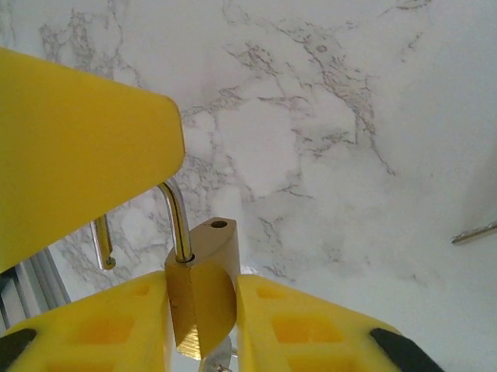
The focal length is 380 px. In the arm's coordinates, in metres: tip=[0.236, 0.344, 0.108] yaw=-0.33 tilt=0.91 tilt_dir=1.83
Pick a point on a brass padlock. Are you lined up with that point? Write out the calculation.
Brass padlock: pixel (203, 262)
Where the gripper would land, going straight down: (204, 291)
Offset right in the image ~ 0.004 m
Offset up in the image ~ 0.007 m
Image right, in the arm's axes = (cos(yaw), sin(yaw)) = (cos(-0.33), sin(-0.33)) = (0.946, -0.324)
Image up, in the arm's axes = (-sin(yaw), cos(yaw)) = (0.324, 0.946)
Move = offset right * image right + offset up * image up = 0.004 * (0.946, -0.324) + 0.007 * (0.324, 0.946) = (0.006, 0.005) m
Goal = tip + move = (0.236, 0.344) + (0.006, 0.005) = (0.242, 0.349) m
Distance to move = sqrt(0.006**2 + 0.005**2) = 0.008 m
Lined up (within 0.02 m)? 0.008 < 0.02, so yes
